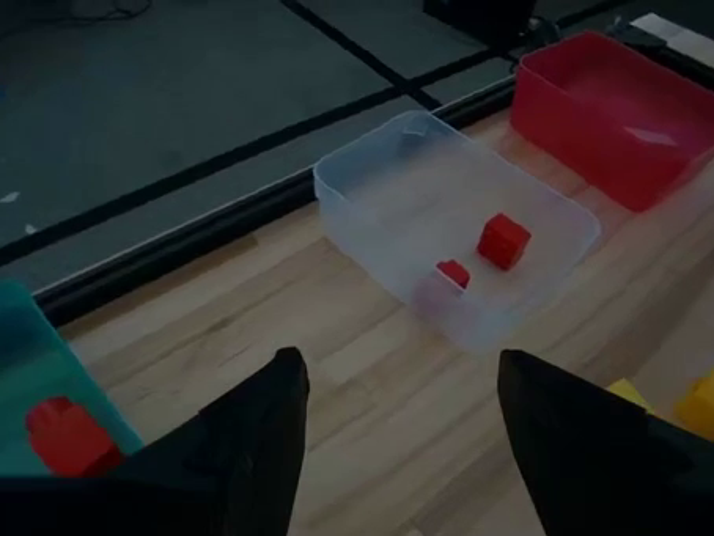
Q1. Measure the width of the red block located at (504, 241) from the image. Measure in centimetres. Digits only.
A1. 3.4

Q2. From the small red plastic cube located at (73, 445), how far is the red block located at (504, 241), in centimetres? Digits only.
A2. 31.5

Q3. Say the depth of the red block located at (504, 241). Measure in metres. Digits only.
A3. 0.392

